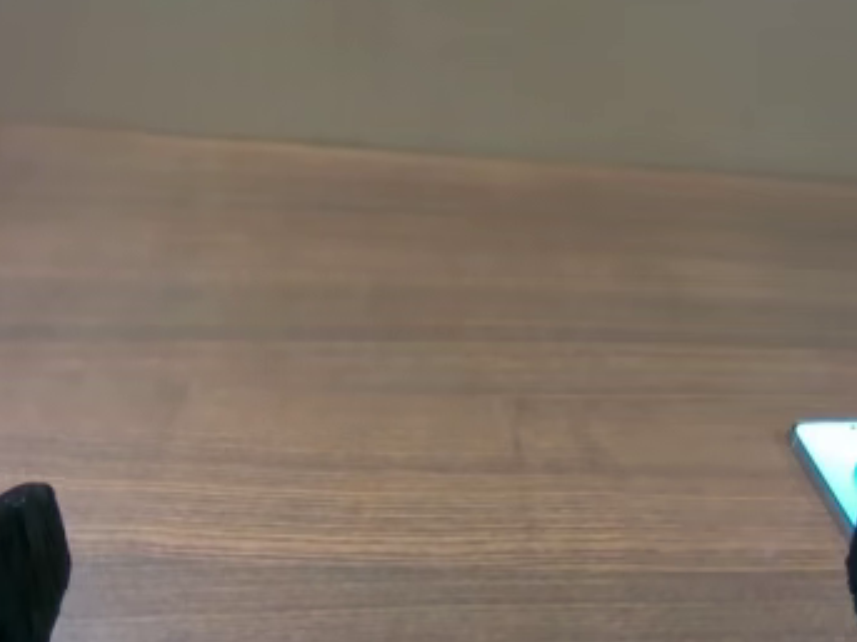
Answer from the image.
Tell me which way, left or right, the TCP should go for the phone. Tell me briefly.
Aligning the TCP with the phone requires a shift to the right.
